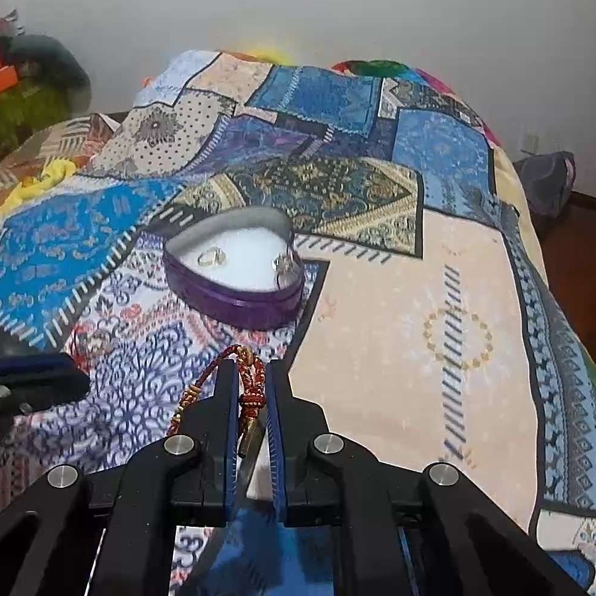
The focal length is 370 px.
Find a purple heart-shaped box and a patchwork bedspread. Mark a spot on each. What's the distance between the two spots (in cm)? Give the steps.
Purple heart-shaped box: at (261, 310), depth ≈ 23.4 cm
Patchwork bedspread: at (431, 340), depth ≈ 22.4 cm
Gap in the image plane ≈ 11.6 cm
Depth gap = 23.4 - 22.4 = 1.0 cm
Total distance = √(gap in the image plane² + depth gap²) = √(11.6² + 1.0²) = 11.6 cm
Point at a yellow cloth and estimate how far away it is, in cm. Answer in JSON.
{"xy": [61, 169], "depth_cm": 67.6}
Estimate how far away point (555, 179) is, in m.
1.03
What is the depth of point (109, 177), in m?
0.59
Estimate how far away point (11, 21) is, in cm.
130.5
